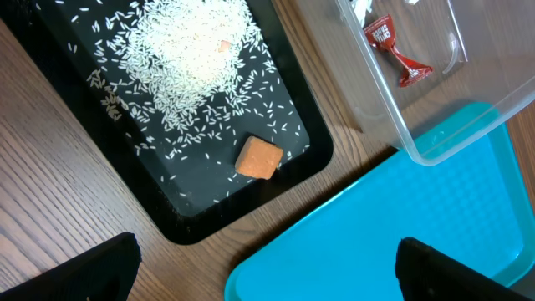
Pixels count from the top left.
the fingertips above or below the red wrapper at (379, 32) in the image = below
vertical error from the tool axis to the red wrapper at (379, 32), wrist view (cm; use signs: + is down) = -6.0
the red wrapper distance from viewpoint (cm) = 27.6
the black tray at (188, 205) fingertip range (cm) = 21.4
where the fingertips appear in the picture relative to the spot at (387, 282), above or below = above
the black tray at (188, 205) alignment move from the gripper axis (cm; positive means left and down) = (8.5, 10.8)
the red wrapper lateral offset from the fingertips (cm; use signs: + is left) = -11.4
